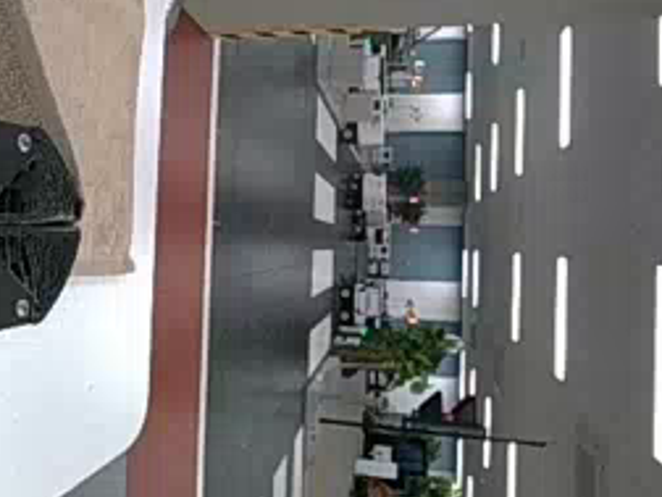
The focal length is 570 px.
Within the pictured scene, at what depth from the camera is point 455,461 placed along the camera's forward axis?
1316.4cm

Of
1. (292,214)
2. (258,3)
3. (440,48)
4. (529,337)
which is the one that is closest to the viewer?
(258,3)

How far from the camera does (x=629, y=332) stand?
4542 mm

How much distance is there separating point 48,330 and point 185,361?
2.660 metres

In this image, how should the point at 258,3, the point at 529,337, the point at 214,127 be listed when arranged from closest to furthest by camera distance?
the point at 258,3, the point at 214,127, the point at 529,337

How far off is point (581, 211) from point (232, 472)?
13.244ft

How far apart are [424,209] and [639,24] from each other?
842.8 centimetres

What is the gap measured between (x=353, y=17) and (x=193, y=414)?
7.226 ft

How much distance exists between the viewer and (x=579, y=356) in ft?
18.843

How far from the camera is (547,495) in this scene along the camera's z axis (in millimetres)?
6663

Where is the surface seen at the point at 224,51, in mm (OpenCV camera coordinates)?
(-662, -1217, 3415)

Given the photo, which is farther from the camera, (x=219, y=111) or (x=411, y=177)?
(x=411, y=177)

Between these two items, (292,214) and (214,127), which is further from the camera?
(292,214)

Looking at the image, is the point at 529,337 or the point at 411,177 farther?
the point at 411,177

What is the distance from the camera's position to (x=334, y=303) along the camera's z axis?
8948 mm

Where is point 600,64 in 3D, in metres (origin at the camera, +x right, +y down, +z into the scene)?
(2.375, -1.645, 5.254)

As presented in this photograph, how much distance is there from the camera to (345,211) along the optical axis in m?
10.064

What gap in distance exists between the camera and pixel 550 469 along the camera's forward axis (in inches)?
260.32

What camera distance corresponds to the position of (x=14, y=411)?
34.0 cm

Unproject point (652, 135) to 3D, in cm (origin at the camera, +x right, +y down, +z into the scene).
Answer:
(221.2, -79.1, 415.3)

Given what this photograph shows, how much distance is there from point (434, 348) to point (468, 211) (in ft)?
13.165

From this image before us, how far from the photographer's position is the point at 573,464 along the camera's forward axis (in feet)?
18.886

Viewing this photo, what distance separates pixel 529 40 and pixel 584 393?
491.1cm
